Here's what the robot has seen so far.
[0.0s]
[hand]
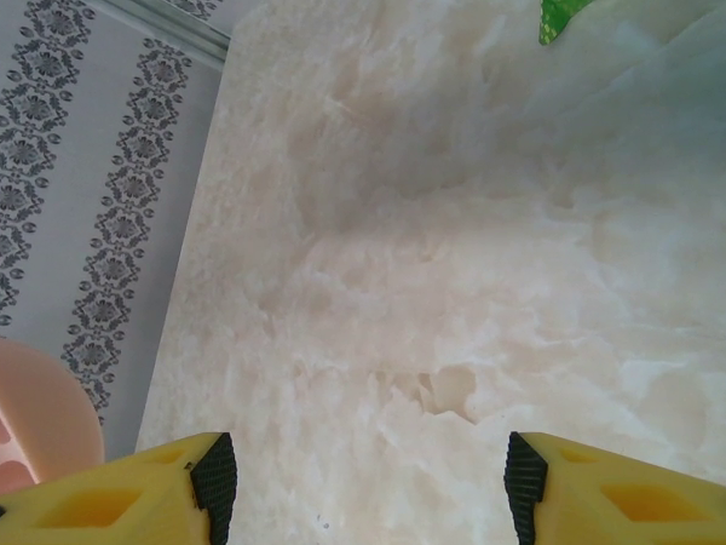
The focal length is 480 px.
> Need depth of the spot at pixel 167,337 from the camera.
62.8 cm
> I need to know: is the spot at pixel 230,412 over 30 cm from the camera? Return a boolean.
True
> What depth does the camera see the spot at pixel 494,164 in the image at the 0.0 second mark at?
25.5 cm
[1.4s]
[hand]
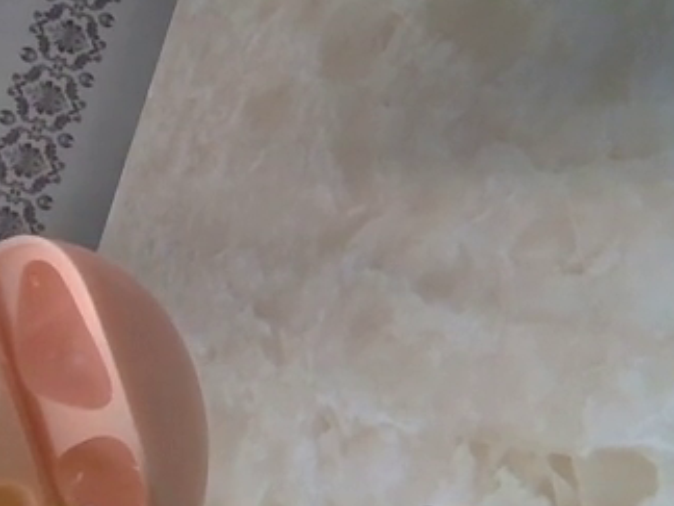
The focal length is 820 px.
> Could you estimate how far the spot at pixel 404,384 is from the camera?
35.8 cm
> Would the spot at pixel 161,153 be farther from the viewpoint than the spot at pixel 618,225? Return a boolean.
True
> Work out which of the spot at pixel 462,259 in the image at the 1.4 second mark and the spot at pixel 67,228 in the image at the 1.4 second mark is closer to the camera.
The spot at pixel 462,259 in the image at the 1.4 second mark
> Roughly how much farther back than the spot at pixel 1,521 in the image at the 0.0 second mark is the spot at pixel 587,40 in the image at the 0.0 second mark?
16.5 cm
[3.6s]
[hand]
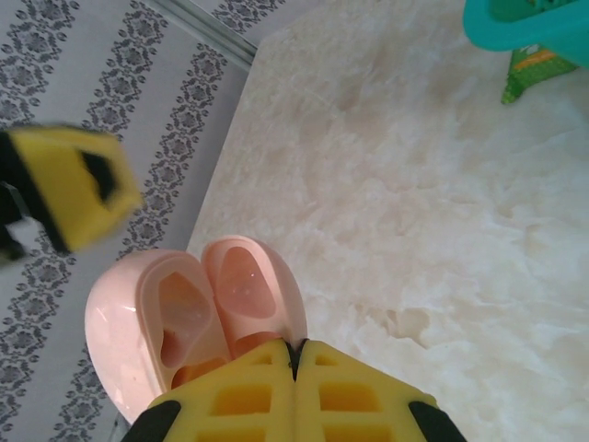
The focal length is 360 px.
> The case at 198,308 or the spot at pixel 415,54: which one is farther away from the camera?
The spot at pixel 415,54
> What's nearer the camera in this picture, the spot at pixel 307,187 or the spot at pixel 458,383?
The spot at pixel 458,383
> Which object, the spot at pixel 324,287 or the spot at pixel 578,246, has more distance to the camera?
The spot at pixel 324,287
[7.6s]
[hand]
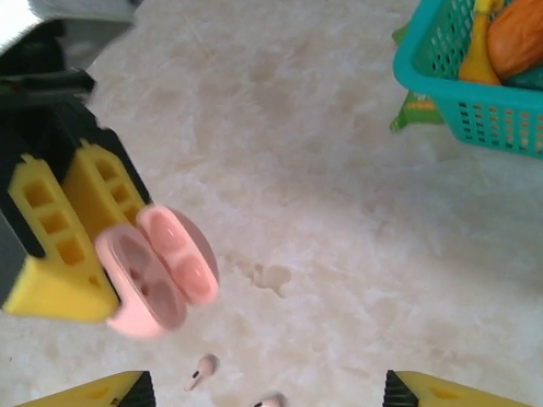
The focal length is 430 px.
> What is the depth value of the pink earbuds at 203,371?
36.3 cm
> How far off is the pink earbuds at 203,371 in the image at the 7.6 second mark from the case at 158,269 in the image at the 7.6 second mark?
22.3 cm
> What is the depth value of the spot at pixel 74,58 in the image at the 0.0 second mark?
63.5 cm
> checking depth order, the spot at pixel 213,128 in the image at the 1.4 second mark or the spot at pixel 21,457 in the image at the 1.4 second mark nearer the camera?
The spot at pixel 21,457 in the image at the 1.4 second mark
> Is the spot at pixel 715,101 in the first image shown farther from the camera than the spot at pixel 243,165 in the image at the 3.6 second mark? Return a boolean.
False
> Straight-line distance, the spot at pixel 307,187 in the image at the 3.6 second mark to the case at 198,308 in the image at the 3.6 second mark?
36.6 cm
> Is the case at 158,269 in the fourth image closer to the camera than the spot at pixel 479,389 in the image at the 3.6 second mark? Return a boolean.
True
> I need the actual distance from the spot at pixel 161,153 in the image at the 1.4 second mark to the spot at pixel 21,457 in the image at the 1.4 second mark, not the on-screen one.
56.6 cm
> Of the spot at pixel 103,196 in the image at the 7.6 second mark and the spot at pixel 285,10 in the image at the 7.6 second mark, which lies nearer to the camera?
The spot at pixel 103,196 in the image at the 7.6 second mark
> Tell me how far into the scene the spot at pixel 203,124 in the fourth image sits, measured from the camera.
54.1 cm
